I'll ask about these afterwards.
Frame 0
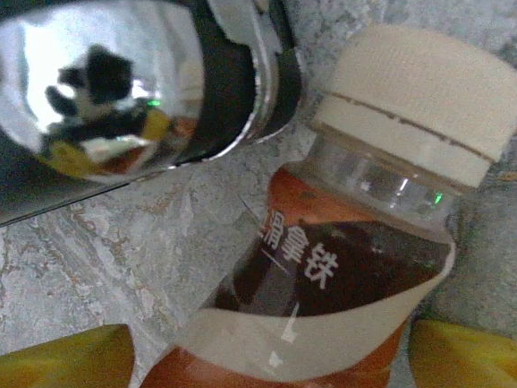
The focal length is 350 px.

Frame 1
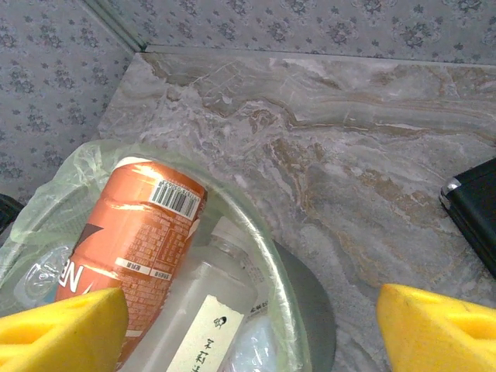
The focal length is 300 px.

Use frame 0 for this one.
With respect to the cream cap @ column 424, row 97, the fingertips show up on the left side of the frame.
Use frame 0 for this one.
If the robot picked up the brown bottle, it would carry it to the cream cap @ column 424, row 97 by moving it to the right in the frame.
